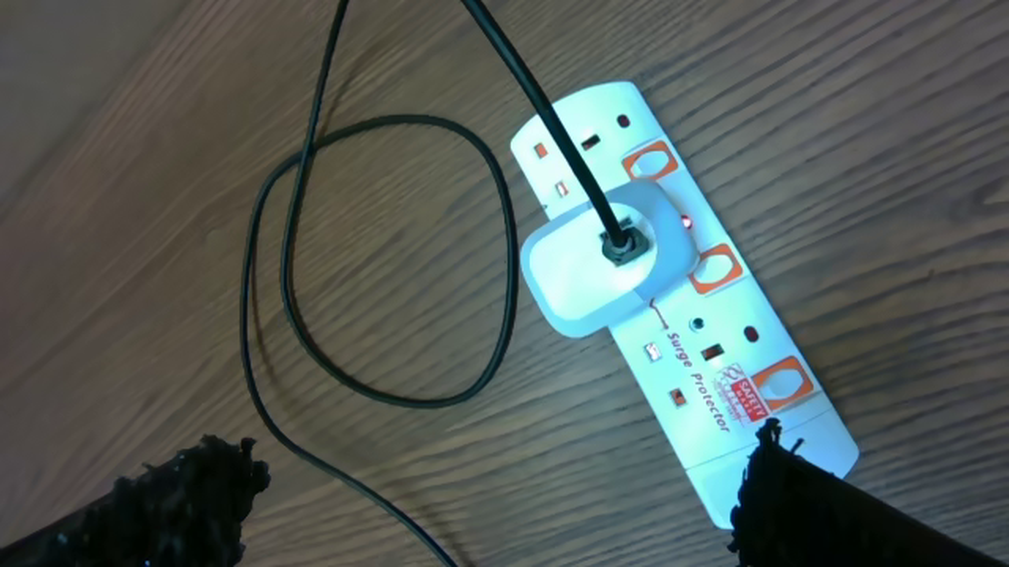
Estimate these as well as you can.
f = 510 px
Prompt: Zoomed in at the top of this image and scrolling down, which of the socket or the white plug comes into view first?
Response: the white plug

Prompt: If someone viewed this photo upside down, would the white plug look lower than the socket to them?
Response: yes

